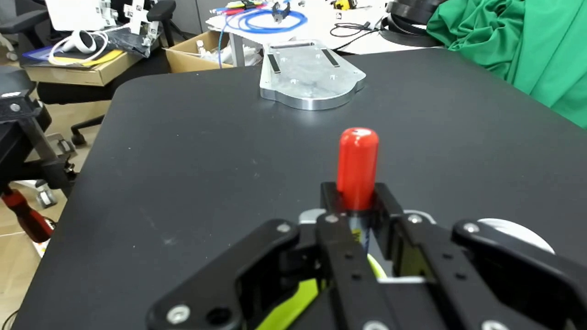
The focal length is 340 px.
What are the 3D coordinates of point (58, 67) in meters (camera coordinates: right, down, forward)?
(-0.923, -0.389, 1.318)

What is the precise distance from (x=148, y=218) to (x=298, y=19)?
33.21 inches

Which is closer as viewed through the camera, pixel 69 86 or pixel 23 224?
pixel 23 224

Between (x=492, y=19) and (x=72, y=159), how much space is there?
189.0 centimetres

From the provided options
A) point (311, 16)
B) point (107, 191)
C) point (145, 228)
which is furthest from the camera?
point (311, 16)

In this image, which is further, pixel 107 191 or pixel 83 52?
pixel 83 52

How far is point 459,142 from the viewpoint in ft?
1.542

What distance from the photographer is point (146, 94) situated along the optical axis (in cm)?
60.2

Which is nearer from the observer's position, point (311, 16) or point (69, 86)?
point (311, 16)

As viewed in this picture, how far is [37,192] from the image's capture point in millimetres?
1521

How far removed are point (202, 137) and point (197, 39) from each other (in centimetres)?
138.3

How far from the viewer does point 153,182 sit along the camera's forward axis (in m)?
0.415

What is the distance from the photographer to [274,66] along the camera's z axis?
0.638 metres

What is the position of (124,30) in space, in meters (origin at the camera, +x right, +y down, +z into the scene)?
(-0.760, -0.604, 1.498)

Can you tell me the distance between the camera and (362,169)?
0.159 meters

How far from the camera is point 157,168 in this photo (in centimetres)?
43.8

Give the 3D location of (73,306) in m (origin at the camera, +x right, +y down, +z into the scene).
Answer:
(-0.191, 0.121, 0.291)

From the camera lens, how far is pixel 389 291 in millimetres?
92

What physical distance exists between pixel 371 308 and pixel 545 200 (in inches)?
15.96

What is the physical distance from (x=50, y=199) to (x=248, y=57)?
1.064m

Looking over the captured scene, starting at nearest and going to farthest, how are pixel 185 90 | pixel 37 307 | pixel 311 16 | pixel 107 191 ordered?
1. pixel 37 307
2. pixel 107 191
3. pixel 185 90
4. pixel 311 16

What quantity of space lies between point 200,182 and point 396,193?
236 mm

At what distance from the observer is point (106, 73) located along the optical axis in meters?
1.339
